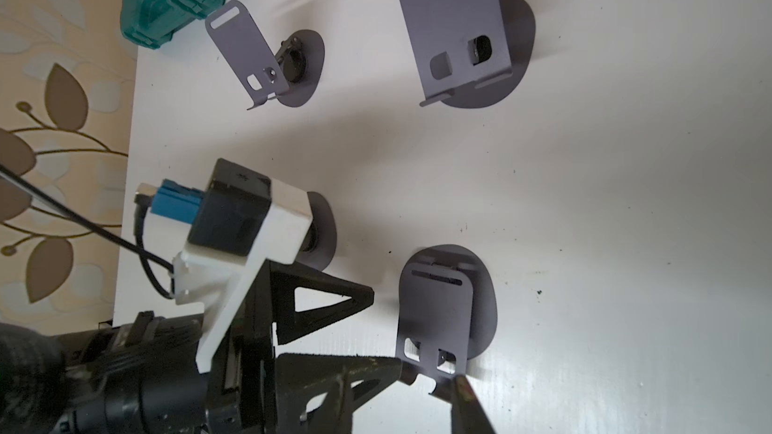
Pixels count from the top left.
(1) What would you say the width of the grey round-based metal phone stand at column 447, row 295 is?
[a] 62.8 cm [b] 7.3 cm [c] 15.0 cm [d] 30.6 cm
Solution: b
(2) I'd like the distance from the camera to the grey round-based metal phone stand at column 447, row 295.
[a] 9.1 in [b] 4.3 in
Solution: a
